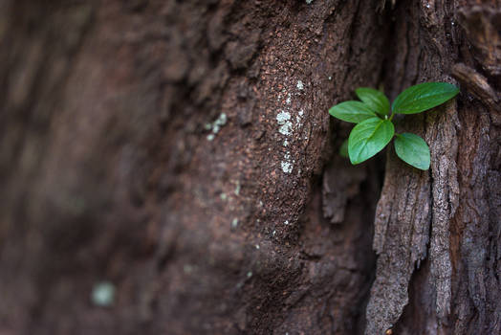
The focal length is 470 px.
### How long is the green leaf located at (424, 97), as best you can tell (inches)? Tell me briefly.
close to 1.4 inches

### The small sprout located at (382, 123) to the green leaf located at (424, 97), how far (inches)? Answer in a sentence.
The distance is about 1.0 inches.

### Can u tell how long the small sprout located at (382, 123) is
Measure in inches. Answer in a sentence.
That's around 2.8 inches.

